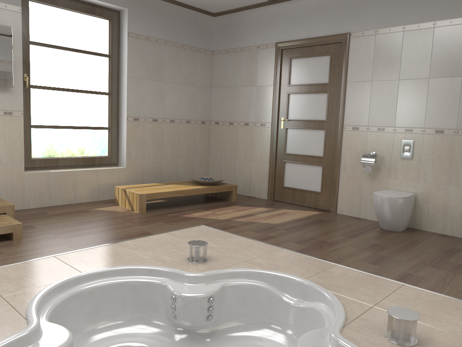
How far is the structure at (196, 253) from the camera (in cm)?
298.4
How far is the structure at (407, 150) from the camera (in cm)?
427.4
